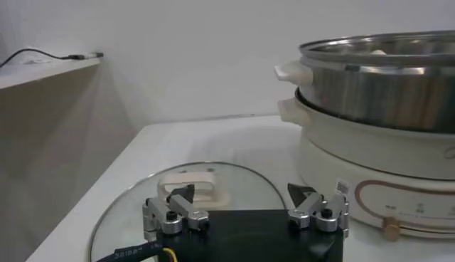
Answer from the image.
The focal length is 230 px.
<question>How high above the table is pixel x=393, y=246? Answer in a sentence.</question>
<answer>It's 0.0 centimetres up.</answer>
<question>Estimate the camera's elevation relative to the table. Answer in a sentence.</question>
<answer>The camera is at 25.9 centimetres.</answer>
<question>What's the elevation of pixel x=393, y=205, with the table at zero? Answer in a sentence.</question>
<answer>It's 5.3 centimetres up.</answer>
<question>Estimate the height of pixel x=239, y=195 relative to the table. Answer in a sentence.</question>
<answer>Its height is 0.0 centimetres.</answer>
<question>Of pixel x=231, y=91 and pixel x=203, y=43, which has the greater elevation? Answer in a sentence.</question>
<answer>It's pixel x=203, y=43.</answer>
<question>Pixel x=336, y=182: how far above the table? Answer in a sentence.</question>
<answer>Its height is 5.5 centimetres.</answer>
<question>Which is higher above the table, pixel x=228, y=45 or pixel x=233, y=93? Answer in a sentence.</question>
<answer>Pixel x=228, y=45 is higher.</answer>
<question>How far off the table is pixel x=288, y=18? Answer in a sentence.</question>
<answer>Its height is 26.0 centimetres.</answer>
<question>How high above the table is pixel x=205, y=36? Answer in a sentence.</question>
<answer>It's 23.5 centimetres up.</answer>
